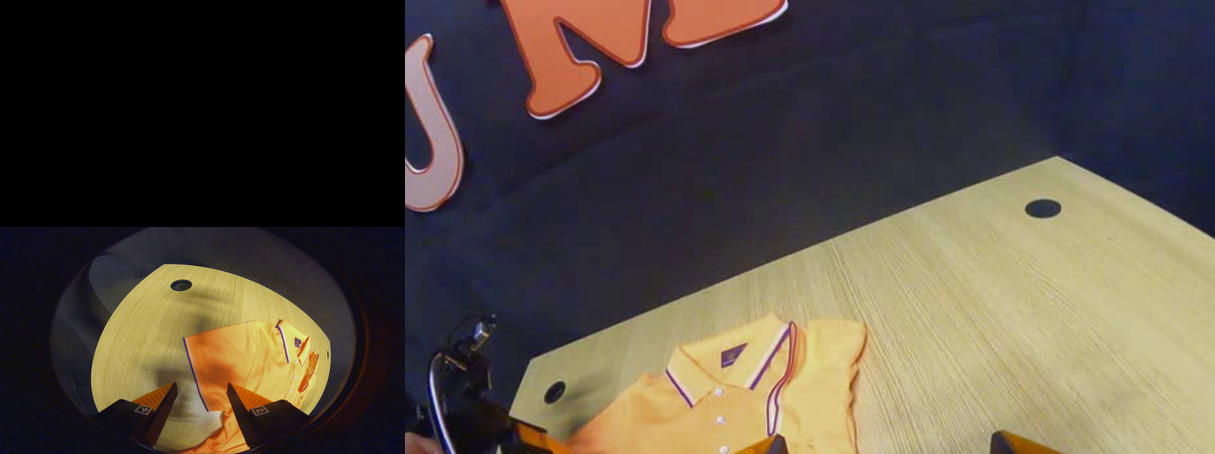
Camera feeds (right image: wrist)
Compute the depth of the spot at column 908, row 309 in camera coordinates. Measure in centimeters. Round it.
44 centimeters.
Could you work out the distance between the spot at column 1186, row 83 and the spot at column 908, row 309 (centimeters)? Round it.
71 centimeters.
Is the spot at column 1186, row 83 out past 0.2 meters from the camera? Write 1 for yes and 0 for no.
1
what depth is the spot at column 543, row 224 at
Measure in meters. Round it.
0.54 meters.
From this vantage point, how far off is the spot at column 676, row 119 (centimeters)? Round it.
50 centimeters.
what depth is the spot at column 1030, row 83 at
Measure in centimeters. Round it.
54 centimeters.
